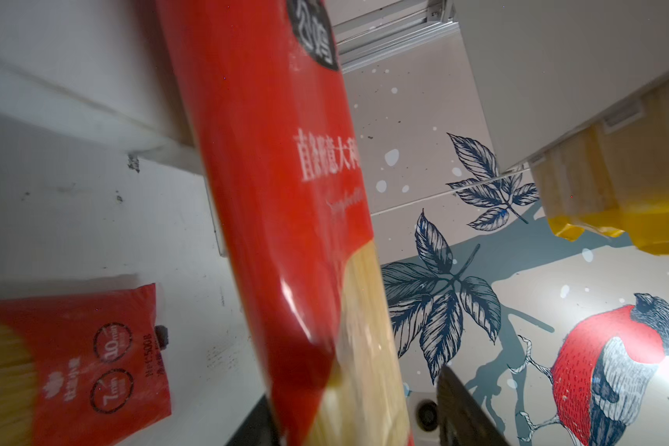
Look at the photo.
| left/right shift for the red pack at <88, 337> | 5.9 inches to the left. |
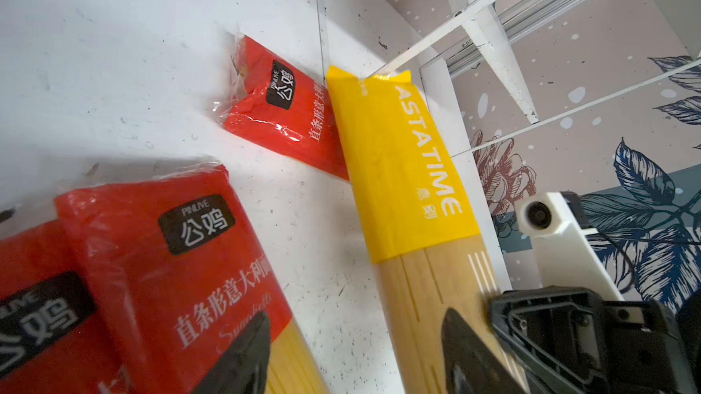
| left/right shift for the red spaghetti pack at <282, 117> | 2.1 inches to the left. |
